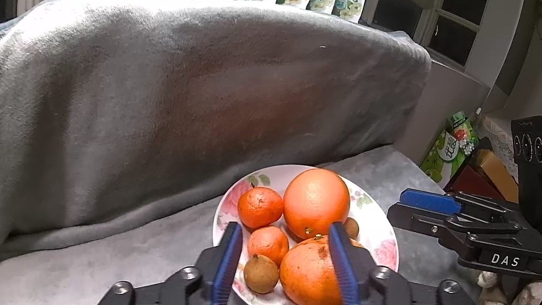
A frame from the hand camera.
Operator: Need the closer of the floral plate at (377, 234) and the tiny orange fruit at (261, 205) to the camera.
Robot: tiny orange fruit
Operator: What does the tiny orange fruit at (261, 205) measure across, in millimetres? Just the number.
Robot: 39
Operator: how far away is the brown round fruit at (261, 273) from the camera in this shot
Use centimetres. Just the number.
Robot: 15.6
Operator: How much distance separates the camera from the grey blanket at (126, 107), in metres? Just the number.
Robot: 0.135
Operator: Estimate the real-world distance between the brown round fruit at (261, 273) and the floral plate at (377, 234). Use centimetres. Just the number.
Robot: 13.4
